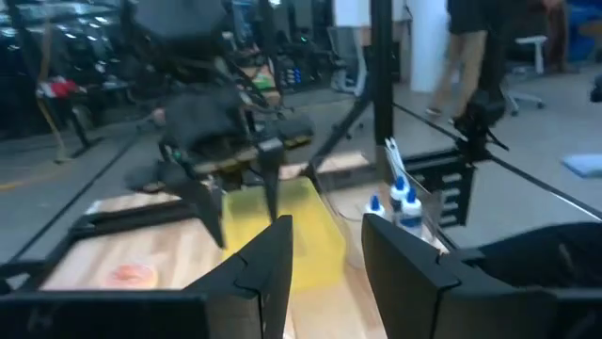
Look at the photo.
Q: Turned upside down, would this picture show the white squeeze bottle @ (x=410, y=221) on the gripper's right?
A: no B: yes
A: A: no
Q: Imagine arms parked at each side of the frame. Which arm, right or left, would need to stretch less to reach the blue cap @ (x=412, y=191)?
A: left B: right
A: B: right
Q: If a hook dragged the white squeeze bottle @ (x=410, y=221) horizontally until it lined up with the picture's centre, would it move left or right?
A: right B: left
A: B: left
